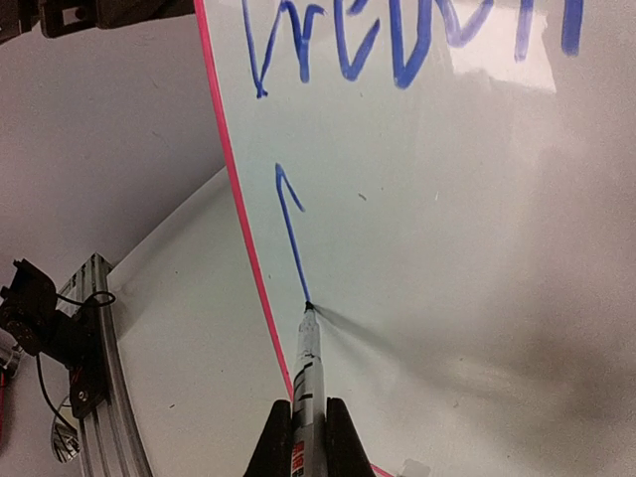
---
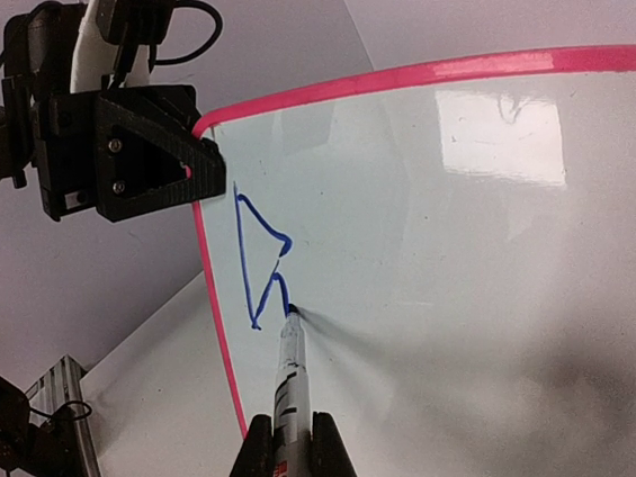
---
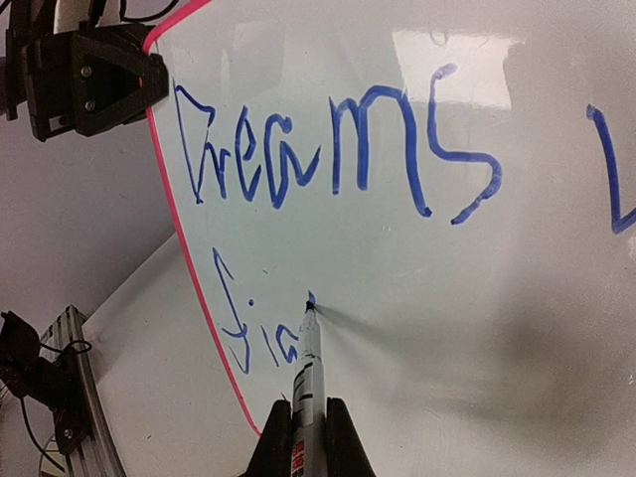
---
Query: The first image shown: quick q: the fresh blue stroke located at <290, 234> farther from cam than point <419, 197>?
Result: Yes
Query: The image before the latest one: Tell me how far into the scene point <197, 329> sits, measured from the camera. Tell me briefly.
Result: I'd say 514 millimetres.
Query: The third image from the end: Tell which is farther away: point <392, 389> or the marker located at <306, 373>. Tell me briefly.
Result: The farther one is point <392, 389>.
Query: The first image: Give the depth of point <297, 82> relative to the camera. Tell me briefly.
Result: That's 99 millimetres.
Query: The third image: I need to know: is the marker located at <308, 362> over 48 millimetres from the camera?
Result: Yes
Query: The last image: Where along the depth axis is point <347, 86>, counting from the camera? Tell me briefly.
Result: Somewhere near 97 millimetres.
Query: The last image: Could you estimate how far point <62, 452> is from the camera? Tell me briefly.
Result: Looks like 312 millimetres.
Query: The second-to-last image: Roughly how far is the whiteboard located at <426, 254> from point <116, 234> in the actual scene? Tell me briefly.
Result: It comes to 551 millimetres.
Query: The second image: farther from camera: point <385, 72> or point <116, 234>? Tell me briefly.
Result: Point <116, 234> sits farther back.
